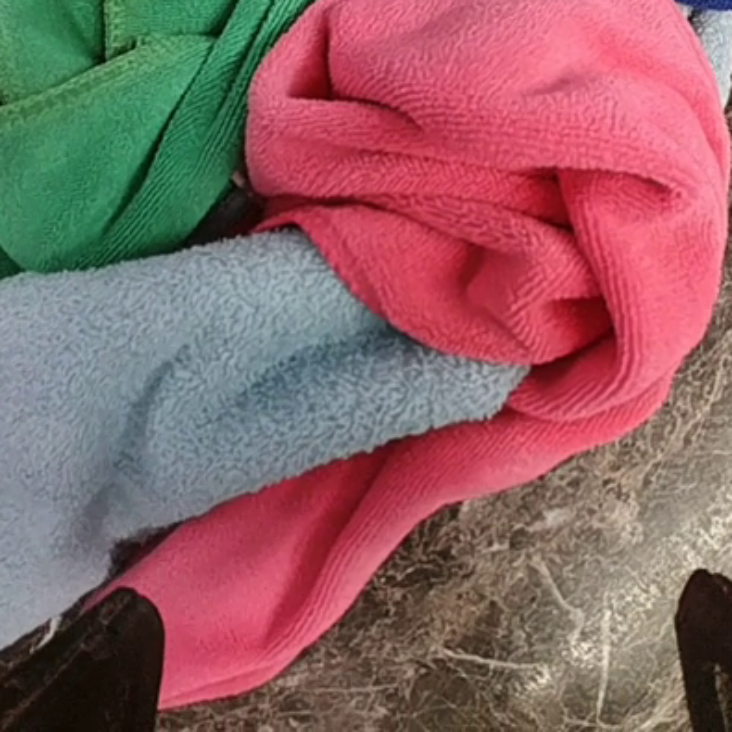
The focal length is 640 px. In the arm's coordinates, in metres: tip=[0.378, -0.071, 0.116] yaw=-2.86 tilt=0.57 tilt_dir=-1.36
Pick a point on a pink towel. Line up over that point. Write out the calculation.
Pink towel: at (486, 121)
Where the gripper would land: (409, 534)
Offset right in the picture ≈ 0.013 m
Offset up in the picture ≈ 0.086 m
Picture right, in the arm's axes = (cos(yaw), sin(yaw)) = (cos(-2.86), sin(-2.86)) = (-0.961, -0.278)
Picture up, in the arm's axes = (-sin(yaw), cos(yaw)) = (0.278, -0.961)
Move = offset right × picture right + offset up × picture up = 0.013 × (-0.961, -0.278) + 0.086 × (0.278, -0.961) = (0.011, -0.086) m
New position = tip + move = (0.378, -0.071) + (0.011, -0.086) = (0.389, -0.157) m
Distance to move = √(0.011² + (-0.086)²) = 0.087 m
Lined up to begin with (within 0.02 m)? 0.087 ≥ 0.02, so no
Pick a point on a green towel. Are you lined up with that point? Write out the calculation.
Green towel: at (75, 143)
Where the gripper would land: (409, 534)
Offset right in the picture ≈ -0.088 m
Offset up in the picture ≈ 0.102 m
Picture right, in the arm's axes = (cos(yaw), sin(yaw)) = (cos(-2.86), sin(-2.86)) = (-0.961, -0.278)
Picture up, in the arm's axes = (-sin(yaw), cos(yaw)) = (0.278, -0.961)
Move = offset right × picture right + offset up × picture up = -0.088 × (-0.961, -0.278) + 0.102 × (0.278, -0.961) = (0.113, -0.074) m
New position = tip + move = (0.378, -0.071) + (0.113, -0.074) = (0.491, -0.145) m
Distance to move = √(0.113² + (-0.074)²) = 0.135 m
Lined up (within 0.02 m)? 0.135 ≥ 0.02, so no
